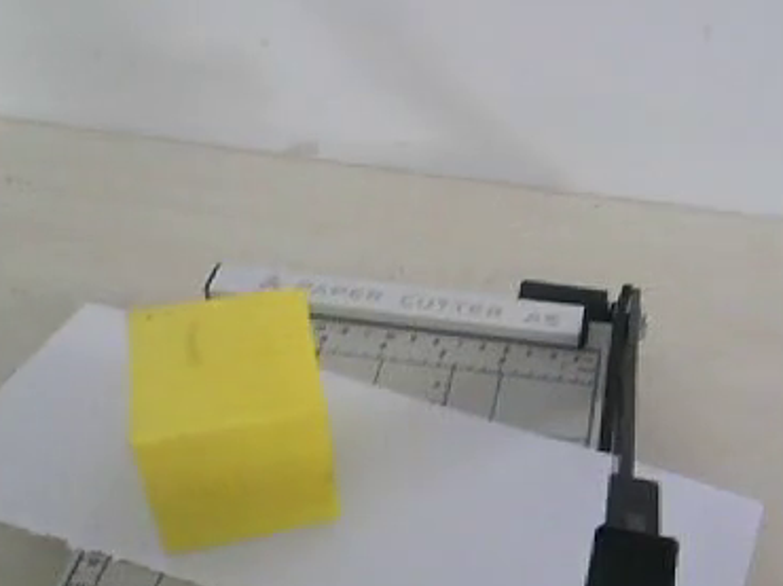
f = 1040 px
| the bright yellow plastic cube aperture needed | 6.0 centimeters |
